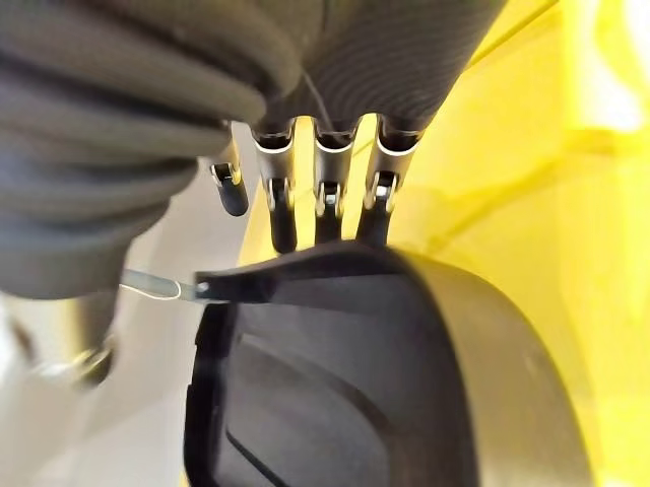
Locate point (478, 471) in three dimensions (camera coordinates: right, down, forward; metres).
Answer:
(0.046, 0.058, 0.088)

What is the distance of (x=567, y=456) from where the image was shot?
0.110 m

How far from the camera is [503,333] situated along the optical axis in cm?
12.8

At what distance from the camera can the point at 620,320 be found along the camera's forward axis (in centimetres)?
12.5

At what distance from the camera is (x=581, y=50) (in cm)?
15.6

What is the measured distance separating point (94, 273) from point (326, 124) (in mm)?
67

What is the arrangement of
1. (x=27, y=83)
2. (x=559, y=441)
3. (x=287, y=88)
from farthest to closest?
1. (x=559, y=441)
2. (x=287, y=88)
3. (x=27, y=83)

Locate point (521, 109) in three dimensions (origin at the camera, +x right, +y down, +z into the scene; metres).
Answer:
(0.118, -0.083, 0.179)

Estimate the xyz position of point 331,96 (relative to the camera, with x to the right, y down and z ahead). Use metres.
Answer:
(0.005, -0.036, 0.071)

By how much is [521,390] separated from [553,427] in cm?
1.8

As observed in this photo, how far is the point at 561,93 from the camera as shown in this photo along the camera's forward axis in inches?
6.37

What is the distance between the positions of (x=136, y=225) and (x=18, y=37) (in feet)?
0.119

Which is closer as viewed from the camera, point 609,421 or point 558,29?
point 609,421

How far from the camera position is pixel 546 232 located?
155 mm

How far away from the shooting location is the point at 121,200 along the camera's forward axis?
61mm

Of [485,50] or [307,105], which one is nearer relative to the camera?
[307,105]

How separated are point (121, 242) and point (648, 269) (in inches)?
7.01

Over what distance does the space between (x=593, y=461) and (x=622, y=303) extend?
0.205 ft

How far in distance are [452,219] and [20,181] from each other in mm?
204

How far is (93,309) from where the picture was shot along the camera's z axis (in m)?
0.091

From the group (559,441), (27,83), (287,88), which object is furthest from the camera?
(559,441)

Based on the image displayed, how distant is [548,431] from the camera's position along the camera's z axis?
110mm

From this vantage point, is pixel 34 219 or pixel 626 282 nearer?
pixel 34 219
